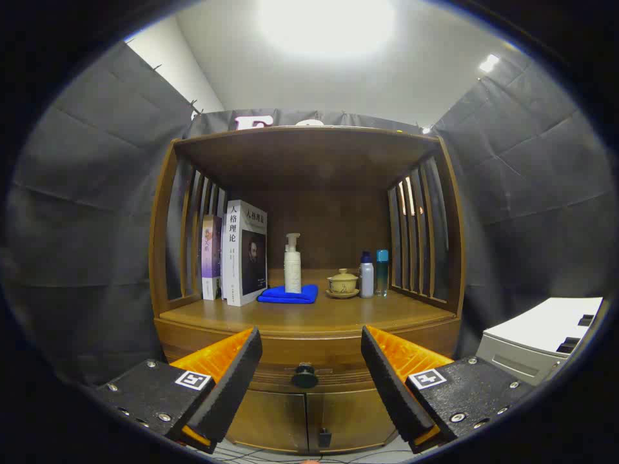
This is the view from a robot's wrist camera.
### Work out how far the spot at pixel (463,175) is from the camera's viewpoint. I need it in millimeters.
Looks like 973 mm.

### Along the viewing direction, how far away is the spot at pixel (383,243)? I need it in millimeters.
That's 740 mm.

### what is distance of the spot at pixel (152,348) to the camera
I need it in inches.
Close to 25.8 in.

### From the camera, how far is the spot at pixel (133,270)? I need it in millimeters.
714 mm from the camera.

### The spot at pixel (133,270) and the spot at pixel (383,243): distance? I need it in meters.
~1.107 m

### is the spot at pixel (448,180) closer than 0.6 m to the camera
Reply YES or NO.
YES

